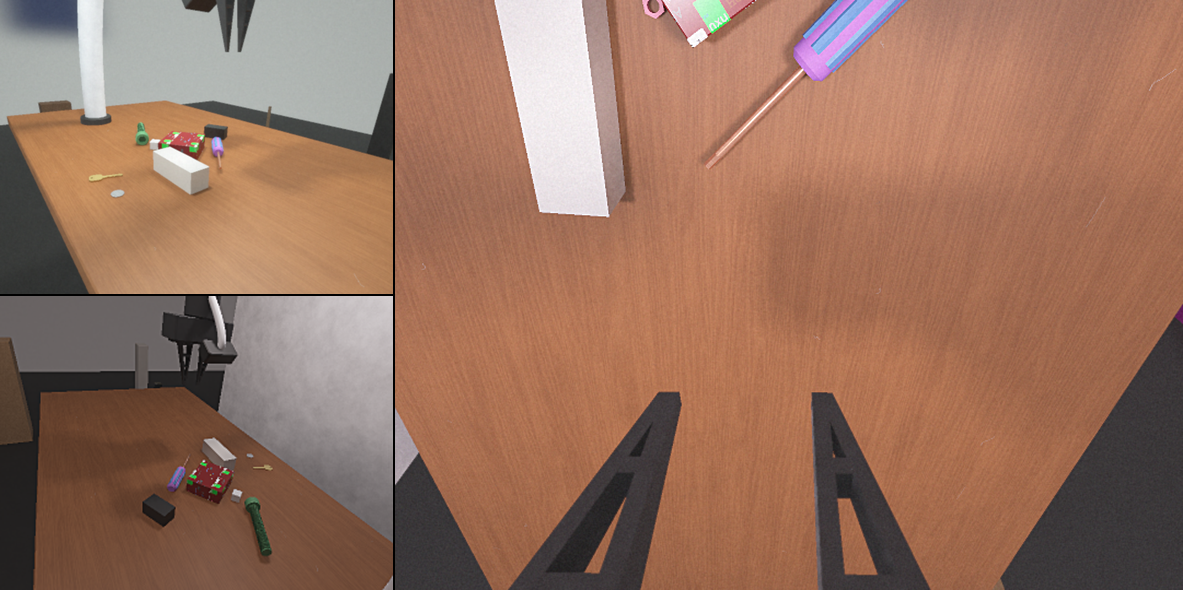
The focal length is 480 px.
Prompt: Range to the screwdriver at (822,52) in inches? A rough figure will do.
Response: 9 in

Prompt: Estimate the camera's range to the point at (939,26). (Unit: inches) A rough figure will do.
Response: 10 in

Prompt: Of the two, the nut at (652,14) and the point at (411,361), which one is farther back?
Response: the point at (411,361)

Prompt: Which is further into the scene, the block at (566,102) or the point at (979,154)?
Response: the point at (979,154)

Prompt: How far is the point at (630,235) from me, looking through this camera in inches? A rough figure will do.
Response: 12 in

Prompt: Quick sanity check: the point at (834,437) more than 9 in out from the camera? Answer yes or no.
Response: no

